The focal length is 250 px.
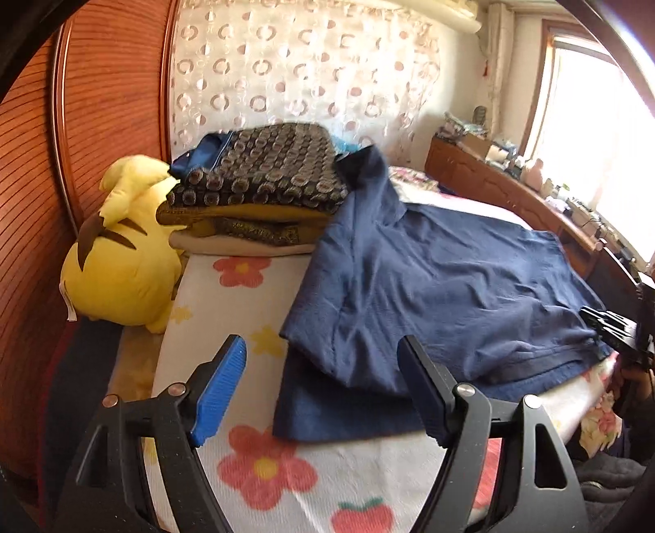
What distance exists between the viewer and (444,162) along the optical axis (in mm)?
1828

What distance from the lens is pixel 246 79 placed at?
1.417m

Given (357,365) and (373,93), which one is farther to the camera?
(373,93)

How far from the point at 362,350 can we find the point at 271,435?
77 millimetres

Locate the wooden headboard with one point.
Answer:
[82,123]

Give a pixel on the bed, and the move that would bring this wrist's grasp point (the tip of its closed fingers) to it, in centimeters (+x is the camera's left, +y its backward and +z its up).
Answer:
(262, 463), offset (3.3, 2.2, -7.0)

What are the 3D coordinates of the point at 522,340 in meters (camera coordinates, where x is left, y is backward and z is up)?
(-0.203, -0.189, -0.065)

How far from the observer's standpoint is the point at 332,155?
0.293 m

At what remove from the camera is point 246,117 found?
5.338 feet

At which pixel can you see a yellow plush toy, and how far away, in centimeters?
[123,254], 31.1 centimeters

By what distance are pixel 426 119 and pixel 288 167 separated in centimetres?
221.3

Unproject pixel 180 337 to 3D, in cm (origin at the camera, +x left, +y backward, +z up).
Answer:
(10.3, -16.0, -4.5)

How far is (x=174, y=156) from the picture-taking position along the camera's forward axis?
5.590ft

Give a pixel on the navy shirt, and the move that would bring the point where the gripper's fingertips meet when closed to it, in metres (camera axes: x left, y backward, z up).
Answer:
(441,287), offset (-0.117, -0.096, 0.023)

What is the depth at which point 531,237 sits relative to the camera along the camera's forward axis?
14.55 inches

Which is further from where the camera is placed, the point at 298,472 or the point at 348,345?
the point at 348,345

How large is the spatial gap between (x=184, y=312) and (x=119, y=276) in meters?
0.242

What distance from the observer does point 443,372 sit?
0.263 feet

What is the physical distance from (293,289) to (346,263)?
57 mm

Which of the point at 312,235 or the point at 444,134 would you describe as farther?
the point at 444,134

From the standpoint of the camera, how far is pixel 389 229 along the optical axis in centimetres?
28.5
